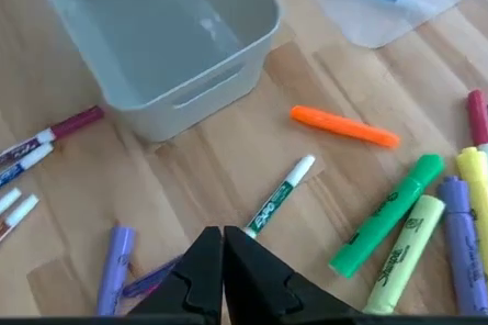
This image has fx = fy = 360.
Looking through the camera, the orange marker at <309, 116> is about 29.7 cm away.
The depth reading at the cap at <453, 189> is 26.3 cm.
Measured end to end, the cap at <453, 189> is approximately 2.7 cm.
